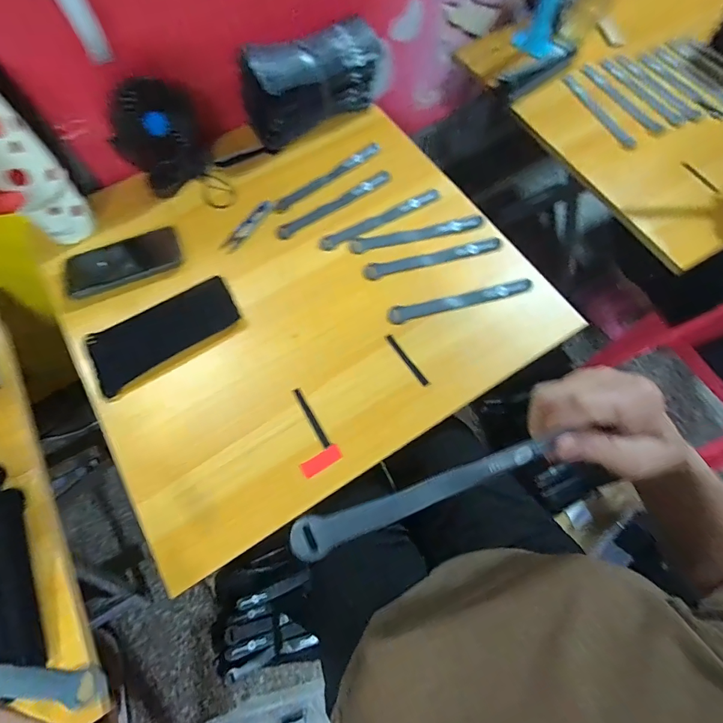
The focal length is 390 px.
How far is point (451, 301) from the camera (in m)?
0.52
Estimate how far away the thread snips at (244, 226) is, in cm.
58.3
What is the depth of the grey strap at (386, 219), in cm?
58.8
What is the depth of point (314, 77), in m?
0.57
